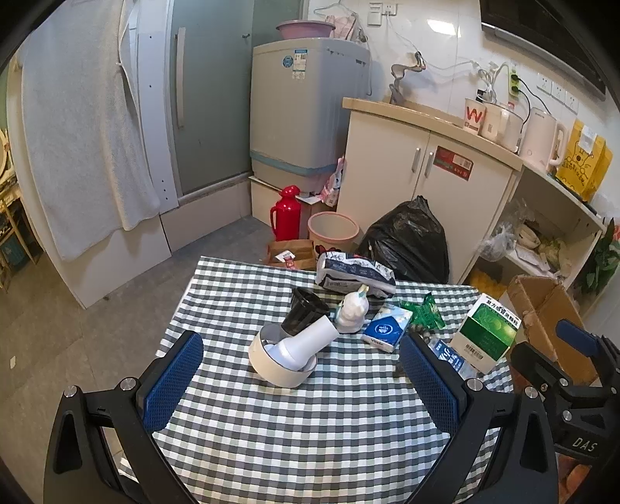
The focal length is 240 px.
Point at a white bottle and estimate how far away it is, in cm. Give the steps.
Location: (352, 312)
Endpoints: (339, 304), (366, 313)
Apparent size = sqrt((366 - 339)^2 + (313 - 304)^2) = 28 px
Real size ≈ 4.0 cm
Distance = focal length * real size / apparent size = 240 * 4.0 / 28 = 34.3 cm
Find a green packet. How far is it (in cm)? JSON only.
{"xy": [427, 315], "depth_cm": 33.7}
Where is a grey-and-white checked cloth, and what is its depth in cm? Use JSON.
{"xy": [356, 434], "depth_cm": 23.0}
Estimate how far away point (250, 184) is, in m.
1.40
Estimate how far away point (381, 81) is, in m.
0.95
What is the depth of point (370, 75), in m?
0.92
